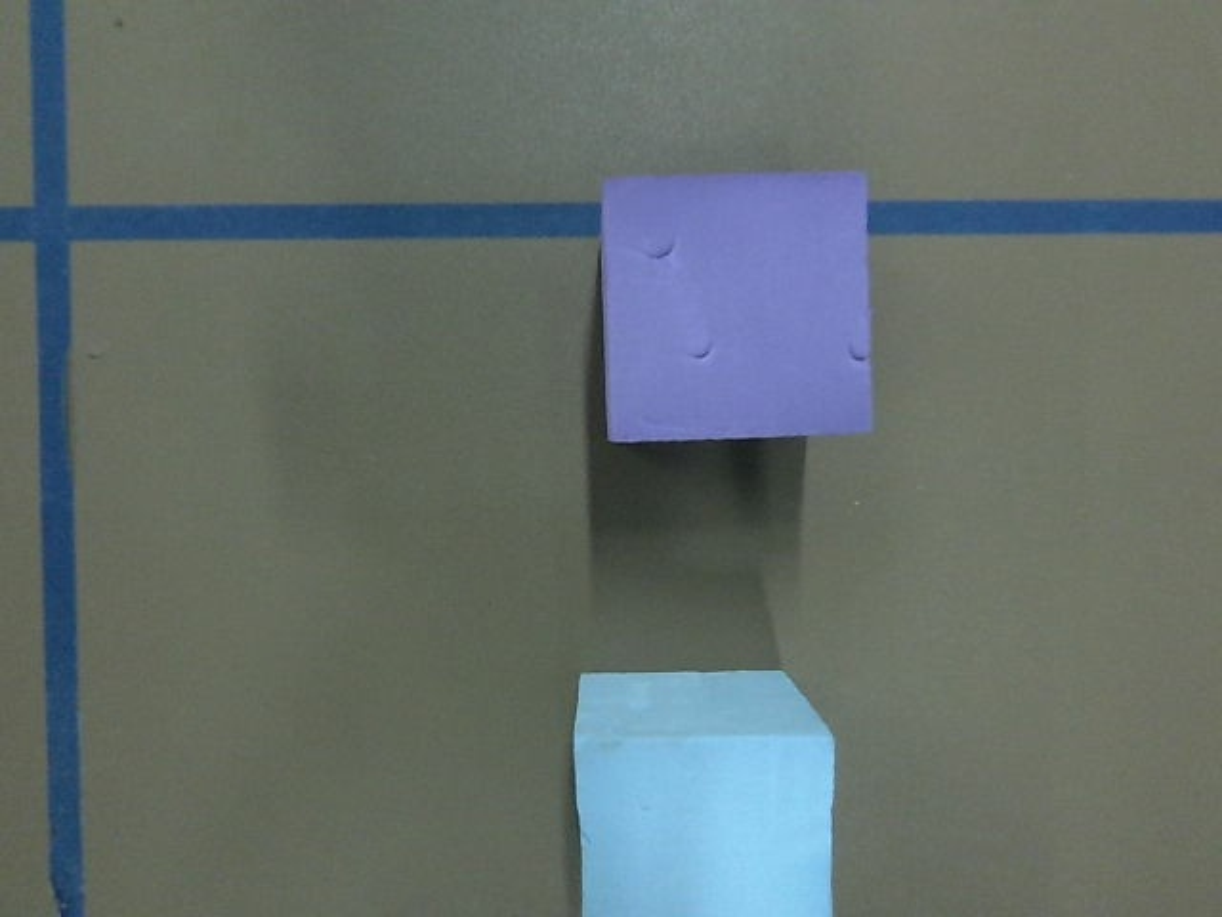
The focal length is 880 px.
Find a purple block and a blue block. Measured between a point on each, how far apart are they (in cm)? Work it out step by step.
Purple block: pixel (736, 276), depth ≈ 20.3 cm
Blue block: pixel (707, 768), depth ≈ 20.6 cm
Difference across the image ≈ 11.5 cm
Depth difference = 20.6 - 20.3 = 0.3 cm
Distance = √(difference across the image² + depth difference²) = √(11.5² + 0.3²) = 11.5 cm
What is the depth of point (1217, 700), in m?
0.271
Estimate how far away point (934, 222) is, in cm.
26.4
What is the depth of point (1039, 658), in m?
0.268
